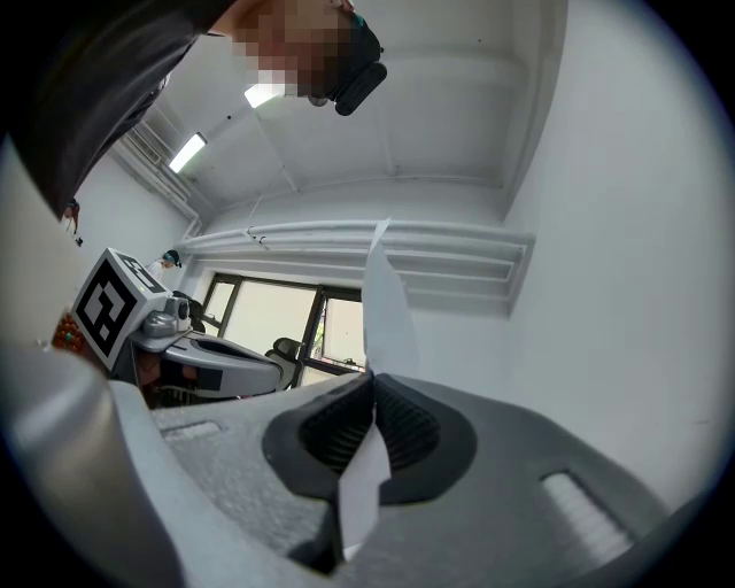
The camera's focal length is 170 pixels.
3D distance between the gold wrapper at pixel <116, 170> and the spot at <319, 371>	not found
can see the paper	yes
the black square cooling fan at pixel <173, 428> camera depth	not in the image
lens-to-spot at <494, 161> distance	1.47 metres
